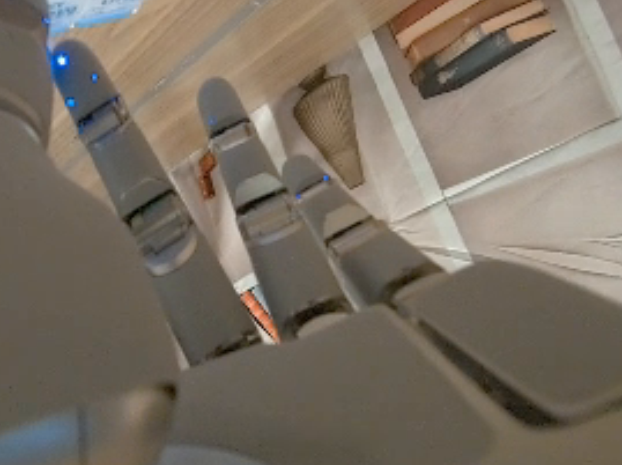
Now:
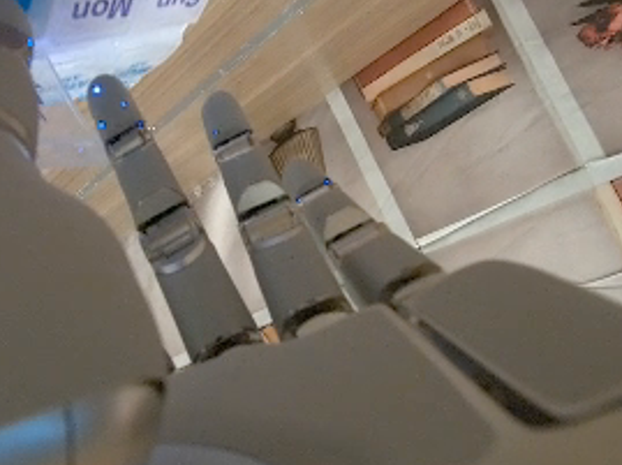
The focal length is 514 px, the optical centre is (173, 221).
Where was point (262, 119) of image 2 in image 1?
[290, 64]
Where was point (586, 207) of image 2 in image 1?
[621, 159]
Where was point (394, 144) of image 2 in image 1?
[425, 93]
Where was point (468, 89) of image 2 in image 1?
[506, 35]
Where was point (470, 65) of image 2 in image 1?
[511, 11]
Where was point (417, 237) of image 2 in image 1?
[443, 189]
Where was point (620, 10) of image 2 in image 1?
out of view
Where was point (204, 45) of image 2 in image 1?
out of view
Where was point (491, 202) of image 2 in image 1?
[522, 153]
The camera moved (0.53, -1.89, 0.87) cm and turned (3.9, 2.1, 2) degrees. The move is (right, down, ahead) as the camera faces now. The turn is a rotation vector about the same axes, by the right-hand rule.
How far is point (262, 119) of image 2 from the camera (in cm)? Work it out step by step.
In image 1: (290, 64)
Lens distortion: small, but non-square pixels can throw off triangulation
Estimated depth ≈ 51.3 cm
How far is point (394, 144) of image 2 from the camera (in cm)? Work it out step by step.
In image 1: (425, 93)
Lens distortion: small, but non-square pixels can throw off triangulation
Estimated depth ≈ 53.5 cm
